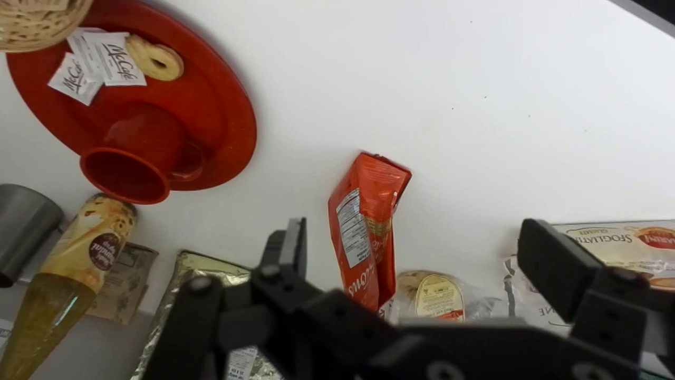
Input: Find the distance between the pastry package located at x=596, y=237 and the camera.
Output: 48.9 cm
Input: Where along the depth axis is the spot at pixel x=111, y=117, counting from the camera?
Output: 45.3 cm
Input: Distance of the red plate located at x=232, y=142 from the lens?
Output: 45.2 cm
